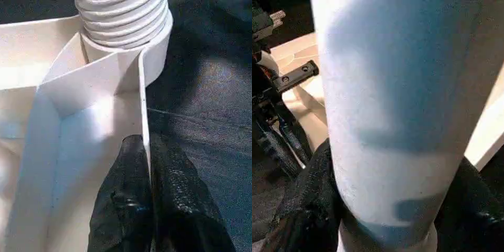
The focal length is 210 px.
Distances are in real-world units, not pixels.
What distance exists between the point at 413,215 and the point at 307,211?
0.035 metres

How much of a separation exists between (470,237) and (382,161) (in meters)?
0.038

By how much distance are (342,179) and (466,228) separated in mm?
43

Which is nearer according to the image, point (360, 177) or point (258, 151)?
point (360, 177)

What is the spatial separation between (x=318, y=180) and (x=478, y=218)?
0.053 meters

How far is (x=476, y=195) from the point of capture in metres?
0.070

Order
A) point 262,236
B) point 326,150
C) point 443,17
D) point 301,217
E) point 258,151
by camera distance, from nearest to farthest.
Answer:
point 443,17 → point 301,217 → point 326,150 → point 262,236 → point 258,151

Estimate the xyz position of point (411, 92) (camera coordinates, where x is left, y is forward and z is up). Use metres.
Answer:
(-0.007, 0.044, 0.007)

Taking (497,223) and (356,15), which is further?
(497,223)

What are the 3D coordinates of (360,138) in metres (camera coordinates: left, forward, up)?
(0.005, 0.054, -0.003)

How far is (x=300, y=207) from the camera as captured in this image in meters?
0.061

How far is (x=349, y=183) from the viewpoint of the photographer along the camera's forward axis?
2.61 inches

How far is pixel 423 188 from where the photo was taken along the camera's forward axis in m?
0.062

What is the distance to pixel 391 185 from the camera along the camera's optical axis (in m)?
0.060

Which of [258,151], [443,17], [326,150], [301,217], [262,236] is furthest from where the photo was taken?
[258,151]

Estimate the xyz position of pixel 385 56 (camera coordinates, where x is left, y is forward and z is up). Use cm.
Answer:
(-0.1, 4.0, 1.3)

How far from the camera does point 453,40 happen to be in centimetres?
3.8

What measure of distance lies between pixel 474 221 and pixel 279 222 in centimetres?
5.9

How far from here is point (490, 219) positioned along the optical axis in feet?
0.204

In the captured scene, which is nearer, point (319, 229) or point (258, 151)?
point (319, 229)

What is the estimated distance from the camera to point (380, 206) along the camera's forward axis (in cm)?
6.7

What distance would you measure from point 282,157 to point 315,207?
0.131m

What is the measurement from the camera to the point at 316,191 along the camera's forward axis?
0.220 feet
